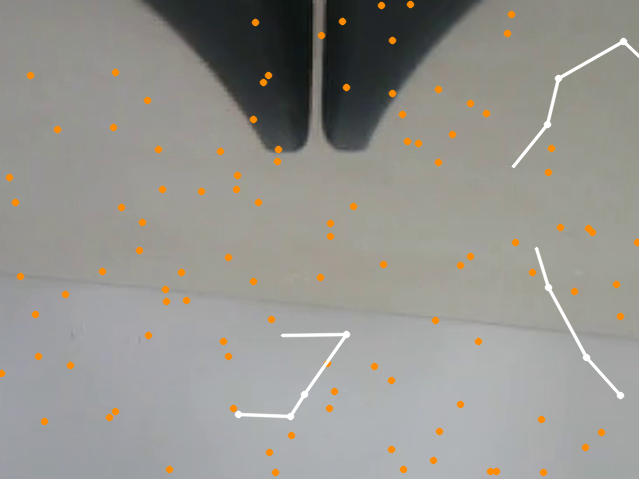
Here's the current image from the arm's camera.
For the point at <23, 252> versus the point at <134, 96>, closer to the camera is the point at <134, 96>.
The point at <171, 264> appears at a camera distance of 66 centimetres.
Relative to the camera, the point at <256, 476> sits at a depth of 64 centimetres.
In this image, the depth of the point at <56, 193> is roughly 58 centimetres.
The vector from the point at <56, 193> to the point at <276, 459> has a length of 25 centimetres.
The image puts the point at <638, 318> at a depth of 70 centimetres.
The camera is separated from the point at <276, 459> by 65 centimetres.
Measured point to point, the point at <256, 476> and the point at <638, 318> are 33 centimetres apart.
